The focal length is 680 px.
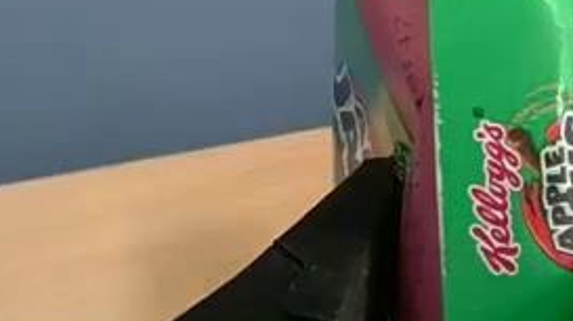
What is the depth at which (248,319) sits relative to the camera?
0.211 feet

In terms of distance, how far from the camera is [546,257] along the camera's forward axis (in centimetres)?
7.7

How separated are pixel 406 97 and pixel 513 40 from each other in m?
0.01

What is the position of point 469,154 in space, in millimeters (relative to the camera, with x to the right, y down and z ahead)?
(22, -1, 80)

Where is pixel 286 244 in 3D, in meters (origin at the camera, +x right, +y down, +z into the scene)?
(0.000, 0.009, 0.079)

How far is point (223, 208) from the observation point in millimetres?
241

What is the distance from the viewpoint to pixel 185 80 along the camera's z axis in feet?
0.96

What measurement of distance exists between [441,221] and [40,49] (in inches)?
9.88

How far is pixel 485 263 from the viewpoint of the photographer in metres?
0.08

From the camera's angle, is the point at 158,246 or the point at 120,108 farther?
the point at 120,108

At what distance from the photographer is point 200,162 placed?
0.24 m

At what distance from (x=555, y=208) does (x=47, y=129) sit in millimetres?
247

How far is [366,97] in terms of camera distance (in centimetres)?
10.0

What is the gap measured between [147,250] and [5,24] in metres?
0.12

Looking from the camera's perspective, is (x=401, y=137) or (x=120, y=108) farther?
(x=120, y=108)

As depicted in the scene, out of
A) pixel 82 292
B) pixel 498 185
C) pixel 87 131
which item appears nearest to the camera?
pixel 498 185

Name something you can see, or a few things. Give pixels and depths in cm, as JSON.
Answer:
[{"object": "green cereal box", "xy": [490, 179], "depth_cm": 7.9}]

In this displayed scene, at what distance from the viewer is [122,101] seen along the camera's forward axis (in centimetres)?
29.2
